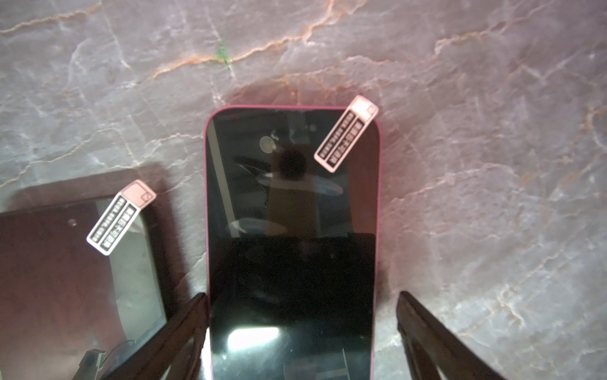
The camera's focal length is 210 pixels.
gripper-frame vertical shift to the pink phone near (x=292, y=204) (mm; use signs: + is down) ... -41
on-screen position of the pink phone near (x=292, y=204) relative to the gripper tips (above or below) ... above
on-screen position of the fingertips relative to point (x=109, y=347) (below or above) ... above
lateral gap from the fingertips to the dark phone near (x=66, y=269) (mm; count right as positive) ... -94
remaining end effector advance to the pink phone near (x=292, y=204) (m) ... 0.013
